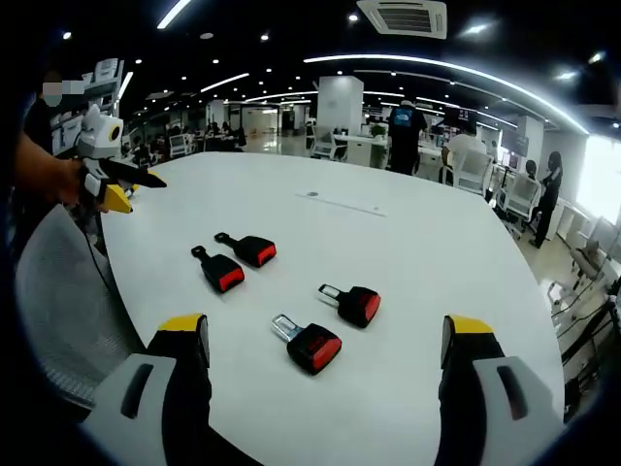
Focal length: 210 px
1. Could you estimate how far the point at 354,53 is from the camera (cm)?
364.3 cm
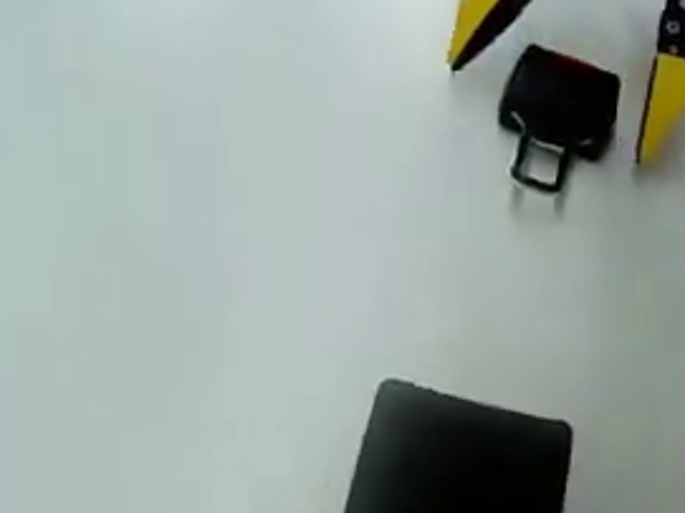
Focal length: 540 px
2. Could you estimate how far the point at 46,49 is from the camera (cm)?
28.6 cm
